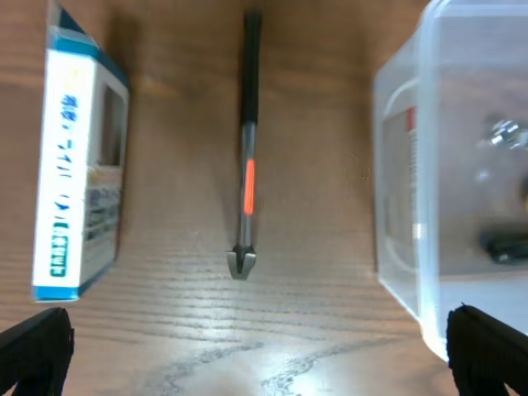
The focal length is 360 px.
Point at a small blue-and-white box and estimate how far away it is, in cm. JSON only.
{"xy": [81, 154], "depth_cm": 17.9}
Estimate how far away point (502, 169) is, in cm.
27.6
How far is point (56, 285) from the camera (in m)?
0.180
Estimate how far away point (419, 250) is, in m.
0.173
